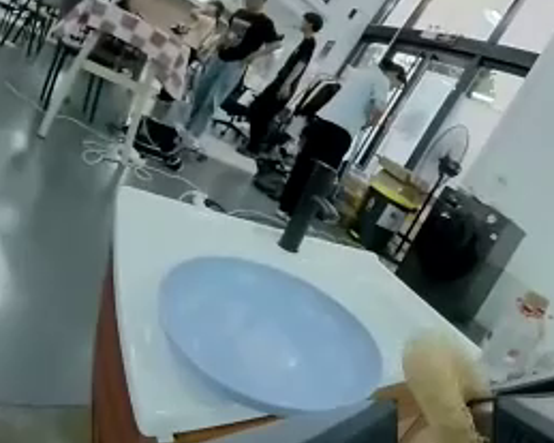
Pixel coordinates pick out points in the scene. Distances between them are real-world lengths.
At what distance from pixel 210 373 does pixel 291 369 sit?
0.111 m

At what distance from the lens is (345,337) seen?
387mm

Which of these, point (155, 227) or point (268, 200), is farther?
point (268, 200)

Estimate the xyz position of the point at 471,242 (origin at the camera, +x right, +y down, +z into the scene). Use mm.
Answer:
(1217, 128, 1817)

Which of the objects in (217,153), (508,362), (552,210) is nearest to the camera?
(508,362)

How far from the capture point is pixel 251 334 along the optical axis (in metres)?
0.369

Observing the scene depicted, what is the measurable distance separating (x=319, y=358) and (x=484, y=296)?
2.201 meters

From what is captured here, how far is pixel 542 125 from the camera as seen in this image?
2.089 m

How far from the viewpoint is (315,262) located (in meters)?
0.649

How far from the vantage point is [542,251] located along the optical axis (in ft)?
6.286

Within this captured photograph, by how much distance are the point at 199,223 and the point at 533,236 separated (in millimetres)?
2535

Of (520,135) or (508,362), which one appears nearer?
(508,362)

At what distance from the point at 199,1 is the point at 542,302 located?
591.9cm

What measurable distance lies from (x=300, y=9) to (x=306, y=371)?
19.896ft

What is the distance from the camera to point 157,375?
0.268 m

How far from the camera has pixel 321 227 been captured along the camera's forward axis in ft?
8.922

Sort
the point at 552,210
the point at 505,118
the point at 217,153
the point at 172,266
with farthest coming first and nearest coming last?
the point at 217,153 → the point at 505,118 → the point at 552,210 → the point at 172,266

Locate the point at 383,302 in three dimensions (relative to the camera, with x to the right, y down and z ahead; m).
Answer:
(0.197, 0.159, 0.600)

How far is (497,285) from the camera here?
85.53 inches

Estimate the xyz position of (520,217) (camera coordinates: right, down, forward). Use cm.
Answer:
(193.6, -7.1, 212.6)

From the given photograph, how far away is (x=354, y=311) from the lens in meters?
0.525

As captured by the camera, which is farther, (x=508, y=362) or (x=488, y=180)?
(x=488, y=180)

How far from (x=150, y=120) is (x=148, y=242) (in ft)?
7.395
